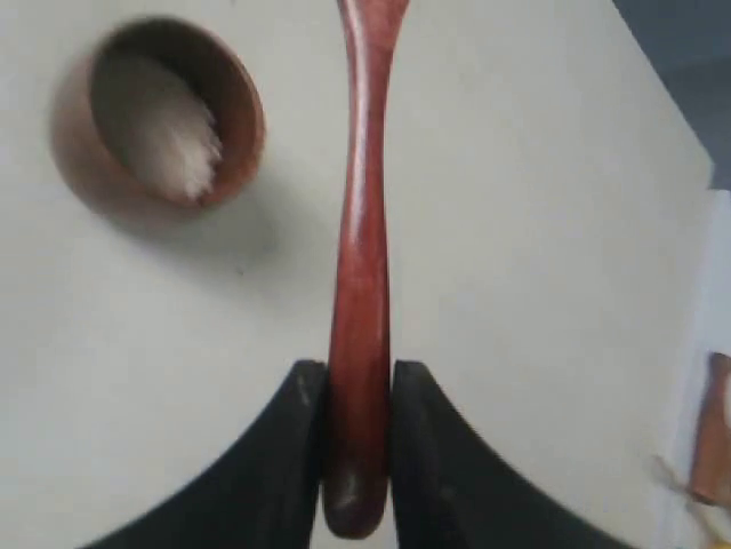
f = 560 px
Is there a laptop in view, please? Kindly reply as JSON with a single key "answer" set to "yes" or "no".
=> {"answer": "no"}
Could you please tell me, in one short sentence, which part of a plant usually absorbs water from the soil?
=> A plant usually absorbs water from the soil through its roots.
Tell me the distance from the viewpoint to the rounded brown wooden cup seen at (74,137). I need it in meters. Reply in plain English.
=> The rounded brown wooden cup seen at (74,137) has a depth from the camera of 0.205 meters.
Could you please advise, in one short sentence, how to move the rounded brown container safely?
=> Please grip it gently by its sides and keep it upright so the contents don't spill.
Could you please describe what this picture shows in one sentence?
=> A dark two-fingered gripper holds a long, glossy reddish-brown handled object above a pale surface, with a rounded brown container holding something whitish nearby.
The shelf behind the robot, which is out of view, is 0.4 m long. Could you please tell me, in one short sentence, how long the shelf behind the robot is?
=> The shelf behind the robot is 0.4 m long.
